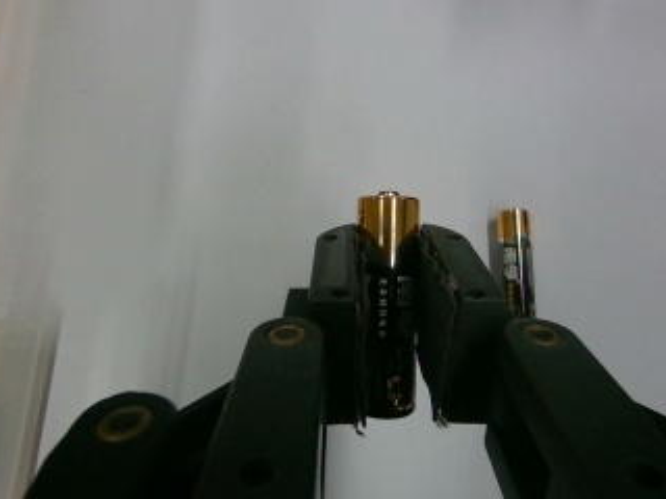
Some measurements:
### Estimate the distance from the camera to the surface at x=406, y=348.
8.9 centimetres.

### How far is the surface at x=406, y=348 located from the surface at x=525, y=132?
16.6 centimetres.

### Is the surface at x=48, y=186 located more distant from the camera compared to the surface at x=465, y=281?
Yes.

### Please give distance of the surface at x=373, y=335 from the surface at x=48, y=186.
21.4 centimetres.

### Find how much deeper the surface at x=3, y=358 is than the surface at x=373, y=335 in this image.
12.8 centimetres.

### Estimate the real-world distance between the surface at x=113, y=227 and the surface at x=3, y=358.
8.0 centimetres.

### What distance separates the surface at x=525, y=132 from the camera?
21.4 centimetres.

